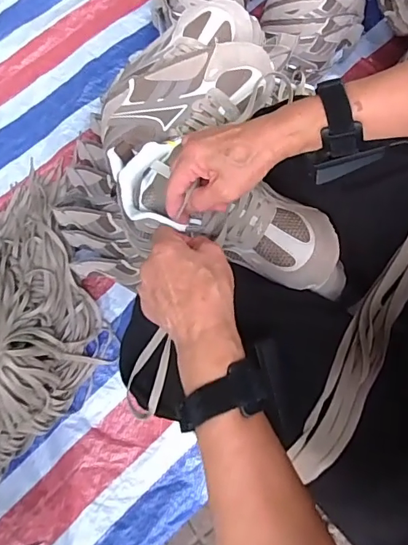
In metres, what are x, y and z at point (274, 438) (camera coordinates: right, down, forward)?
(0.050, 0.102, 0.344)

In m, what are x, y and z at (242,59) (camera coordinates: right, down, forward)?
(0.047, -0.262, 0.518)

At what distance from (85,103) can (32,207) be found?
0.719 ft

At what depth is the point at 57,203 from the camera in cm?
82.7

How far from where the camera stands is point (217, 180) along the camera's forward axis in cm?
39.3

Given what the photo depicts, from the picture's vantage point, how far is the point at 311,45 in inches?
27.76

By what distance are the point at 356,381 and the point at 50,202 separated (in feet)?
2.035

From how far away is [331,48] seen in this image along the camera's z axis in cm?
73.0

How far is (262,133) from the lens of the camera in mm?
372

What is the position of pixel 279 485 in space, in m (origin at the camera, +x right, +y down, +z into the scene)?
(0.049, 0.123, 0.329)

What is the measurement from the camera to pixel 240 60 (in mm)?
518

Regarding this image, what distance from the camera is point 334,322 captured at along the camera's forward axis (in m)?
0.481

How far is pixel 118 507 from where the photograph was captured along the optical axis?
79.4 centimetres

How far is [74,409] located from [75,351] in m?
0.091

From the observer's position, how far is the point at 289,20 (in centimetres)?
69.9

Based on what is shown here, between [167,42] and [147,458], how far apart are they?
61.8 centimetres
